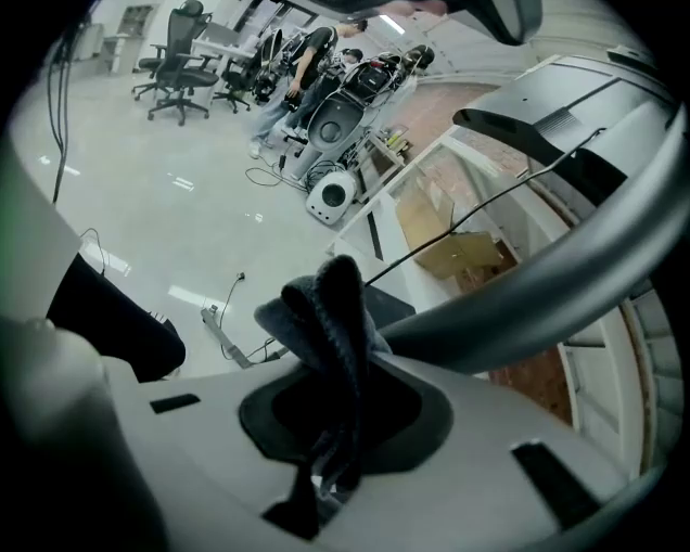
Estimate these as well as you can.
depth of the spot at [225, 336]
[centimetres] 49.2 centimetres
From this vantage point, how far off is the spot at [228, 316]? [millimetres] 629 millimetres
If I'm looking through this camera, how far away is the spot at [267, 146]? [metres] 1.532 metres
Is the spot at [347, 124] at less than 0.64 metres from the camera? no
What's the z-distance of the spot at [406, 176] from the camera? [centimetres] 74.1 centimetres
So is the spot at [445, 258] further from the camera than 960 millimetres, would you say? no
